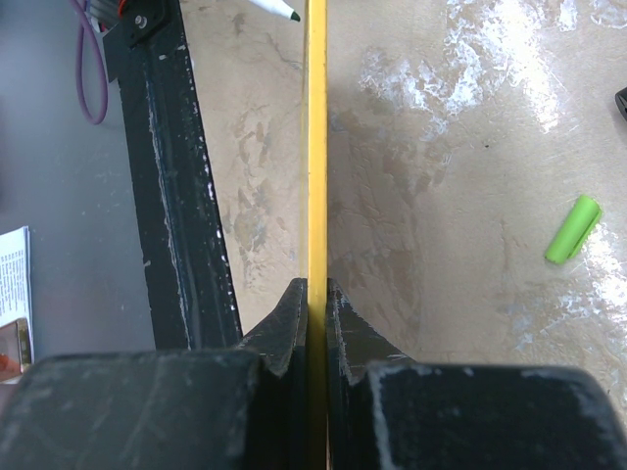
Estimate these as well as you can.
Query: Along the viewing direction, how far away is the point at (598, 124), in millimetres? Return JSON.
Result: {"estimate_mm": 226}
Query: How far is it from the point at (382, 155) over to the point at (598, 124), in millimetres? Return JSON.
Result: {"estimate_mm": 136}
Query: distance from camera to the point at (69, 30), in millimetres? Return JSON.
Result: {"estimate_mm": 525}
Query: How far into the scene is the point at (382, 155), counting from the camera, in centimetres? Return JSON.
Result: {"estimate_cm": 29.3}
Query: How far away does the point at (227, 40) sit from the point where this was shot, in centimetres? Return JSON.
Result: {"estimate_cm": 38.2}
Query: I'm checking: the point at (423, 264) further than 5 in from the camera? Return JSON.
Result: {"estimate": true}
